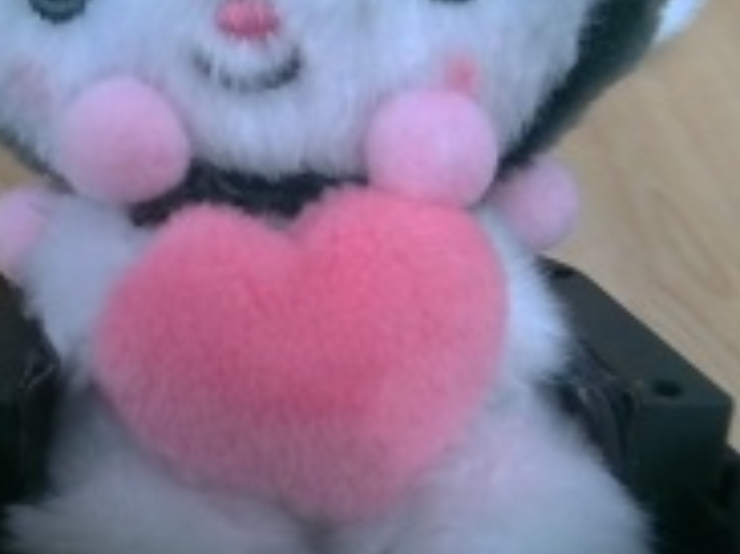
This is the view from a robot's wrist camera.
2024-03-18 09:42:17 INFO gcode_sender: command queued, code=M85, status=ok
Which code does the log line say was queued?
M85

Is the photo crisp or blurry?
It is rather blurry, with soft edges and little fine detail.

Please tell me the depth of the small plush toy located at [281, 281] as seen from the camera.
It's roughly 2.6 in from the lens.

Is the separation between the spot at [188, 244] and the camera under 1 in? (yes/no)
no

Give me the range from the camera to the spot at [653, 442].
It's about 3.1 in away.

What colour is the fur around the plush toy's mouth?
White

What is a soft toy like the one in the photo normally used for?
It is normally used for cuddling, playing with or decoration.

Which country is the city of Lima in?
Peru

